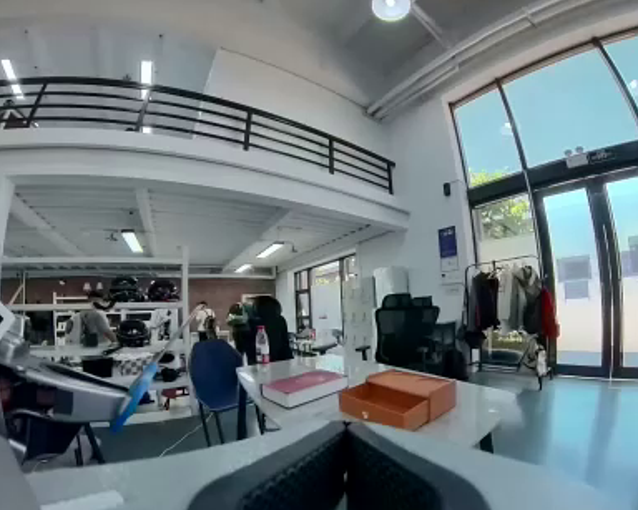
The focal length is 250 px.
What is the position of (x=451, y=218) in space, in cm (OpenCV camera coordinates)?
(192.8, -59.5, 343.6)

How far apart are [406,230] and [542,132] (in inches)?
100.58

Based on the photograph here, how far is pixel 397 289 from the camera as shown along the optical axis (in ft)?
12.594

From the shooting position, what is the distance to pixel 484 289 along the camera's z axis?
8.778 ft

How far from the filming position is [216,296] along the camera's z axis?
20.127ft

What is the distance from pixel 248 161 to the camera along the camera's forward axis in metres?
2.767

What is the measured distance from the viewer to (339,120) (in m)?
4.180

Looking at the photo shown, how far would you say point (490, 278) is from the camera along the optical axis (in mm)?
2682

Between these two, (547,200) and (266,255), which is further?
(266,255)

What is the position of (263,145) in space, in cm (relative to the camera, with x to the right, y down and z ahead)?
(-74.2, -145.1, 328.0)

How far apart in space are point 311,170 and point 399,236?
196.4 centimetres

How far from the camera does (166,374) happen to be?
6.911ft

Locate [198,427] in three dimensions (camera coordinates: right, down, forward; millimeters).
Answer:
(-1113, 1461, 1805)

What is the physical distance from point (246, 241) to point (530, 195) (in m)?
4.982

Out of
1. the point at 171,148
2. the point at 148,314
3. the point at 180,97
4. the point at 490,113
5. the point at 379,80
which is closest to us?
the point at 171,148

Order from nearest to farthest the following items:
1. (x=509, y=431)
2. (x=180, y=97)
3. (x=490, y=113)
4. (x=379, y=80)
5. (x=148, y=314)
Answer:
(x=509, y=431)
(x=180, y=97)
(x=490, y=113)
(x=379, y=80)
(x=148, y=314)

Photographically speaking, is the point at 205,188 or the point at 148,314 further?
the point at 148,314

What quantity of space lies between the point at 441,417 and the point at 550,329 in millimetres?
2678

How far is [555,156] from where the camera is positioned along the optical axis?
2.391m

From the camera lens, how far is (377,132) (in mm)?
4675

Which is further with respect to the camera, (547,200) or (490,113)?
(490,113)

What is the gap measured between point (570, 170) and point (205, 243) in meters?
6.187

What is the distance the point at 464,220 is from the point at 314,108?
2.905 m
